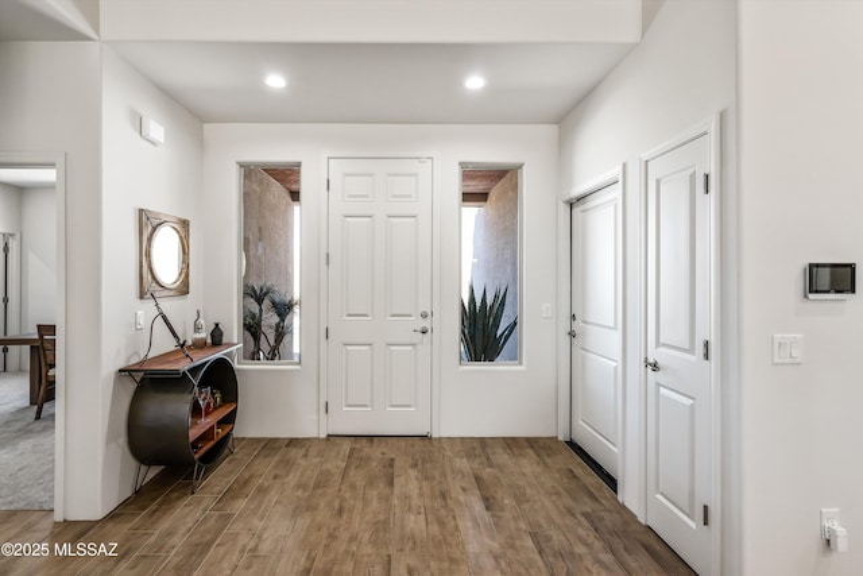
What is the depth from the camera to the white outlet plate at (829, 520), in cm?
177.9
